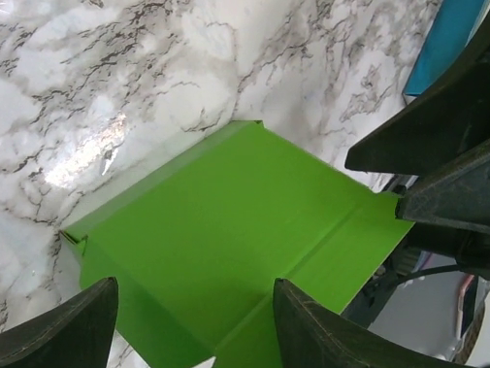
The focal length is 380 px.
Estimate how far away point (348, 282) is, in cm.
16.1
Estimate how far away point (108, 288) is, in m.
0.14
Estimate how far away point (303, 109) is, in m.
0.29
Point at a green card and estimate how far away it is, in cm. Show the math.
Location: (245, 211)
Edge pixels: (133, 347), (327, 165)
Apparent size = √((327 − 133)² + (347 − 165)²) = 266 px
True size ≈ 13.6 cm
Depth = focal length × true size / apparent size = 380 × 13.6 / 266 = 19.4 cm
